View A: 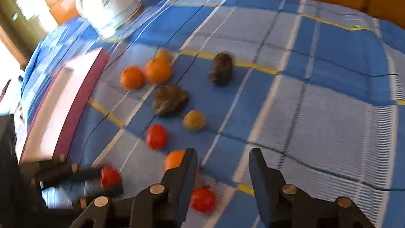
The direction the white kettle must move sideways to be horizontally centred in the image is right.
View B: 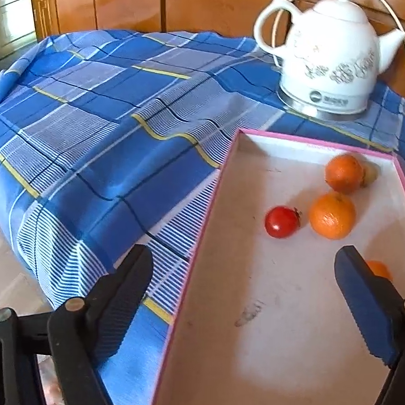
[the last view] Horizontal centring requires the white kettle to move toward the left.
